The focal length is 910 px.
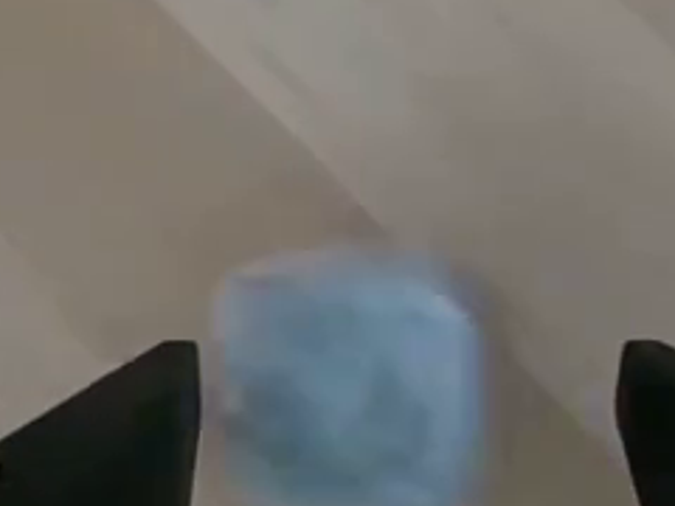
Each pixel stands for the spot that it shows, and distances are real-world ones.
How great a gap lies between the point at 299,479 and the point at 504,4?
0.248 feet

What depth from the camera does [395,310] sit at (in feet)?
0.440

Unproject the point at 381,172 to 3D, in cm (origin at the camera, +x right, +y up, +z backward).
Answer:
(0.6, 1.2, -13.7)

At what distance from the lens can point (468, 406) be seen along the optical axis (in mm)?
136

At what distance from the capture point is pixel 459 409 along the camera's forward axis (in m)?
0.135

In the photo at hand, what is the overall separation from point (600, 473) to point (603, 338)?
20 millimetres

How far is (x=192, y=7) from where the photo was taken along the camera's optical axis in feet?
0.462

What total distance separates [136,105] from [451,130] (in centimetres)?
5.0

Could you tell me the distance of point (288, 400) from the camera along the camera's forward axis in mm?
132

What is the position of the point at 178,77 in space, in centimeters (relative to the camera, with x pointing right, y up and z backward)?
(-2.5, 2.8, -14.2)

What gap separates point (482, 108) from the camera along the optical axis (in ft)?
0.438

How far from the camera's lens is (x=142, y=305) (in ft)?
0.478

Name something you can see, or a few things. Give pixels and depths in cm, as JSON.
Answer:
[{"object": "small lavender block", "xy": [350, 394], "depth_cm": 13.0}]

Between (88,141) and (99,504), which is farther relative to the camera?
(88,141)

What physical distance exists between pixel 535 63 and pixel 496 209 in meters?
0.022

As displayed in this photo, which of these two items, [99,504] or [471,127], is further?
[471,127]

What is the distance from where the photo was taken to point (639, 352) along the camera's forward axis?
0.104 m

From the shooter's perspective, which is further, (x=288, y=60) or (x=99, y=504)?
(x=288, y=60)
